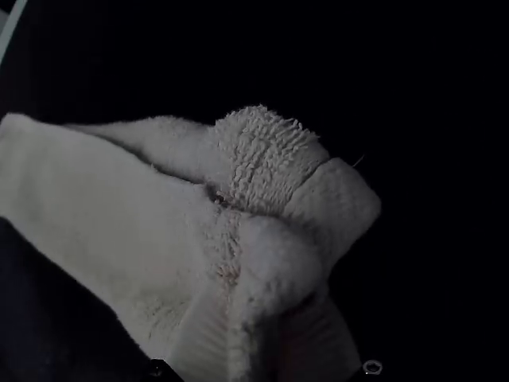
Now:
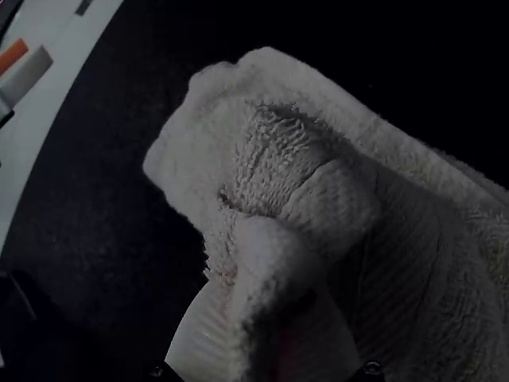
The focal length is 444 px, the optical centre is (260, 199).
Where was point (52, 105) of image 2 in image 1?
out of view
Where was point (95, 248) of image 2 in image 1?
out of view
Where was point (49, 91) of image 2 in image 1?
out of view
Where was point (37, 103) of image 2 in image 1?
out of view
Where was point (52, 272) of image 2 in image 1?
out of view
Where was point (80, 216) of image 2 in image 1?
out of view
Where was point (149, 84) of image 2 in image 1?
out of view
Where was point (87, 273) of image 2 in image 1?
out of view
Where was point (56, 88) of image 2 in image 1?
out of view
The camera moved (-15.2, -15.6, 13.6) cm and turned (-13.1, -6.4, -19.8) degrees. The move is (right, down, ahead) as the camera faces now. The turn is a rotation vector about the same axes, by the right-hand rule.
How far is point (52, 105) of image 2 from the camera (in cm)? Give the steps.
Match in image 1: out of view, so can't triangulate
Depth ~ 47.9 cm
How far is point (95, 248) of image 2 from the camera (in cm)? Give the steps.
Match in image 1: out of view, so can't triangulate
Depth ~ 31.1 cm
